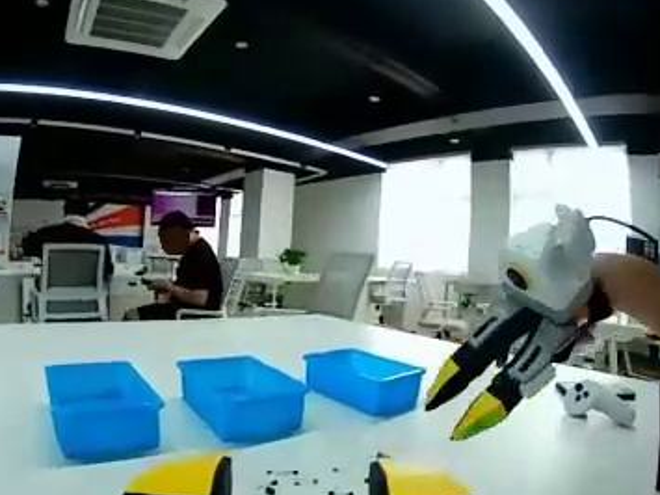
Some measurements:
Q1. What's the depth to the spot at pixel (73,235)?
A1. Roughly 220 centimetres.

Q2. Could you work out the distance between the spot at pixel (30,278) and the spot at pixel (183,402)?
A2. ~271 centimetres

Q3. Judging from the image, how far is the spot at pixel (246,436) from the spot at pixel (294,25)?
A3. Approximately 276 centimetres.

Q4. Give me the depth of the spot at pixel (315,133).
A4. 470 centimetres, roughly.

